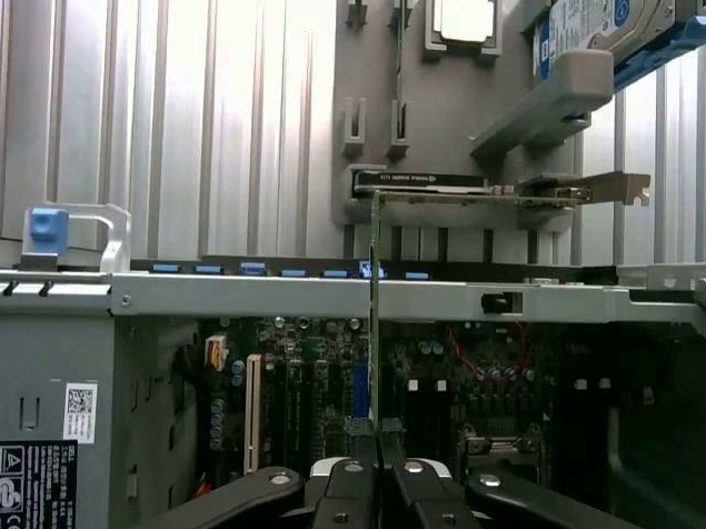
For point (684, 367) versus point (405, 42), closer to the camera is point (684, 367).
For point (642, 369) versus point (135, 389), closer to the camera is point (135, 389).
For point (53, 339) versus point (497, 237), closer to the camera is point (53, 339).
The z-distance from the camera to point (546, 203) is 340 mm.
